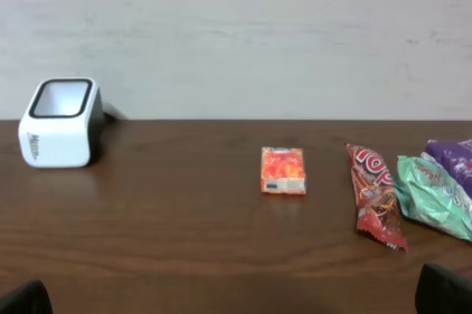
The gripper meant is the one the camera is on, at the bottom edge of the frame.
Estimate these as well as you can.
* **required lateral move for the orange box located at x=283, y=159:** right
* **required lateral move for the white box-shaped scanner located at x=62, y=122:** left
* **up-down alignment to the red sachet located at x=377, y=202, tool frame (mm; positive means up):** -111
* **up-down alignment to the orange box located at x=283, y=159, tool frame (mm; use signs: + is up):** -98
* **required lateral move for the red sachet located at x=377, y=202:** right
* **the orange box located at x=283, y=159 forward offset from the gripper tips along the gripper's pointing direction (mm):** 340
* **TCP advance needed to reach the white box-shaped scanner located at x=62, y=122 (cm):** 36.3
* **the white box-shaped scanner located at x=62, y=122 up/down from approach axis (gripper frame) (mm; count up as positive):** -59
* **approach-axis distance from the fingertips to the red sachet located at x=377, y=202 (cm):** 25.4
